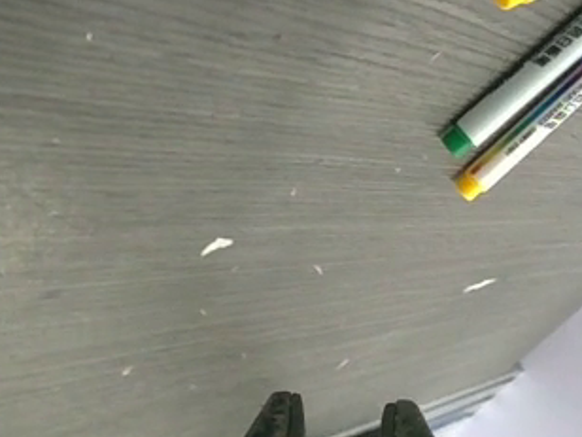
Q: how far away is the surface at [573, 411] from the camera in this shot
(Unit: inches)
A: I'd estimate 28.4 in.
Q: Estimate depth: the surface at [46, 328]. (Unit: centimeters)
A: Close to 22.6 cm.
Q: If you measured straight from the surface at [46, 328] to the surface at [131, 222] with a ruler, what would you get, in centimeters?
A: Straight line: 4.3 cm.
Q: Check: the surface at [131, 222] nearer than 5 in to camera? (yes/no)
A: no
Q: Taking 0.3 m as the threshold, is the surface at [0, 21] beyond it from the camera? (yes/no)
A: no
